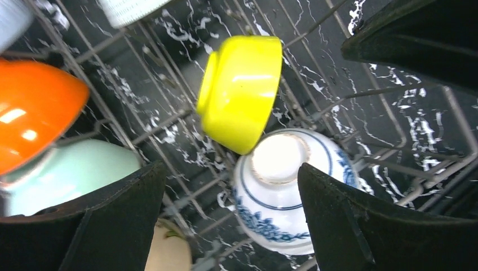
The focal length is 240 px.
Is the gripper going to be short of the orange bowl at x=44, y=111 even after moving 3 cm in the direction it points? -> yes
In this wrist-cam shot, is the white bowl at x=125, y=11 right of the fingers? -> no
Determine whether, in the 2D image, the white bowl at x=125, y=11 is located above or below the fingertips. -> above
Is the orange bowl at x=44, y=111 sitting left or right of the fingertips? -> left
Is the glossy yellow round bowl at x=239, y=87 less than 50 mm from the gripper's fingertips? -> no
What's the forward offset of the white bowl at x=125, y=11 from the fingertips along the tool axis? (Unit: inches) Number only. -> 3.5
